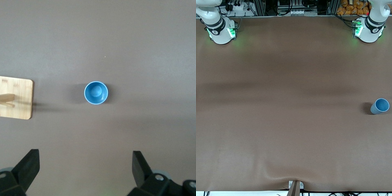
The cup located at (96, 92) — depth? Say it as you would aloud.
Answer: Sixty-three centimetres.
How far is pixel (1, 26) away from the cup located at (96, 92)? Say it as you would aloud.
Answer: Forty-four centimetres.
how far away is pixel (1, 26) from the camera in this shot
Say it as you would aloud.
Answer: Fifty-nine centimetres.
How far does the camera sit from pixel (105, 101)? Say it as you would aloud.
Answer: Sixty-four centimetres.
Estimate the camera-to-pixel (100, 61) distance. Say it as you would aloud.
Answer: Sixty-two centimetres.
